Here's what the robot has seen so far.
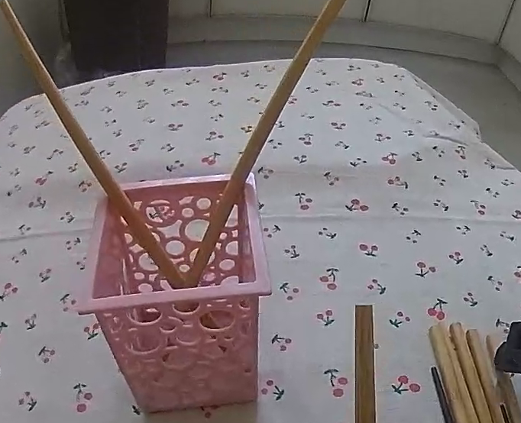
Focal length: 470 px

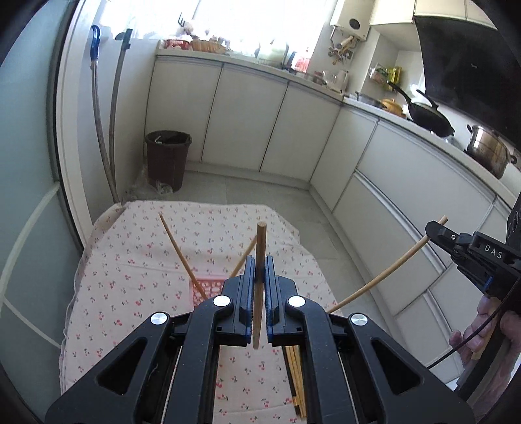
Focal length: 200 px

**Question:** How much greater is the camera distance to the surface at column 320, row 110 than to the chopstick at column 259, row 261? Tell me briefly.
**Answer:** Close to 103.7 cm.

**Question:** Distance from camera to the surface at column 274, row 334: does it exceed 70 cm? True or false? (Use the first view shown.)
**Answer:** False.

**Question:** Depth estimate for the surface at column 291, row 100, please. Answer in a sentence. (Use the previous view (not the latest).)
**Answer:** It's roughly 47.7 cm from the lens.

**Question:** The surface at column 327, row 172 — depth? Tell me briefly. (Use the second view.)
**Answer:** Looks like 128.8 cm.

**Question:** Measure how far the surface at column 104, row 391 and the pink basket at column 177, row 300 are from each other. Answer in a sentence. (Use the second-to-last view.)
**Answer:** The distance is about 11.9 cm.

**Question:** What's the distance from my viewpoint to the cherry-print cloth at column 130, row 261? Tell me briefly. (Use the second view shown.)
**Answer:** 38.2 cm or so.

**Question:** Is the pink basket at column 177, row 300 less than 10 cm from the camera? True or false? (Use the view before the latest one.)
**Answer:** False.

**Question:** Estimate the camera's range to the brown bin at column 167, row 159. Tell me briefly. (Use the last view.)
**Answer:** 90.5 cm.

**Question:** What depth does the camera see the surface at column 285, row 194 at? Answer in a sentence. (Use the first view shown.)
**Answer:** Its depth is about 37.4 cm.

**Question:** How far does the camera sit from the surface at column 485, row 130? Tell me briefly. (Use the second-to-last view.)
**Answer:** Looks like 99.2 cm.

